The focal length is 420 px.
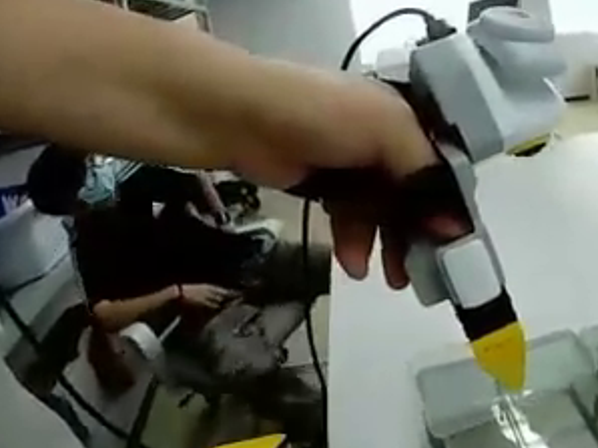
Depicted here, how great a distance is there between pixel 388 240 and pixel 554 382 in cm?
17.6

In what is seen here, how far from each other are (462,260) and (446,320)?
0.226 metres

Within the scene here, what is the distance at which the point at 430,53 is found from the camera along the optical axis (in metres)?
0.181

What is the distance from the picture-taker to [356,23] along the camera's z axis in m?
4.047

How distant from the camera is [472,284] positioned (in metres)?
0.175

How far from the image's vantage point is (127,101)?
184mm

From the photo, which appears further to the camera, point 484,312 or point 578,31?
point 578,31

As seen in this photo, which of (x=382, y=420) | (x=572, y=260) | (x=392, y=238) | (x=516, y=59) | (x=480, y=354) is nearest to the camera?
(x=516, y=59)

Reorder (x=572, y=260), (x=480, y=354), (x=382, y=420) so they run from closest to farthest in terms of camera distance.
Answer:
1. (x=480, y=354)
2. (x=382, y=420)
3. (x=572, y=260)

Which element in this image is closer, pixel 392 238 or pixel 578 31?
pixel 392 238

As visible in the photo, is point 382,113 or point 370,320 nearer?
point 382,113

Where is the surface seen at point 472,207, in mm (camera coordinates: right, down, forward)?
(76, -8, 175)

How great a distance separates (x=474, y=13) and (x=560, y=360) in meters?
1.048

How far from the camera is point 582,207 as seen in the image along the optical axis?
0.480 m

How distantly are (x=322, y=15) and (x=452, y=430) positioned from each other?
4498 mm

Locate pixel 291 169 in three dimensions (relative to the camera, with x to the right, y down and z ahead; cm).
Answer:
(-0.4, -2.6, 20.9)

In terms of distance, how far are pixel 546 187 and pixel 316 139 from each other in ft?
1.770

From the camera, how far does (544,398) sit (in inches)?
9.75

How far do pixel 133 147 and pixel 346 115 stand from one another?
107mm

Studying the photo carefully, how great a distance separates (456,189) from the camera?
174 millimetres

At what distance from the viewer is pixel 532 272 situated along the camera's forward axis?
393 millimetres

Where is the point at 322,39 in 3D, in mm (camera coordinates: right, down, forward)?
(131, -1930, 4188)

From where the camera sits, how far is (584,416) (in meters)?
0.216
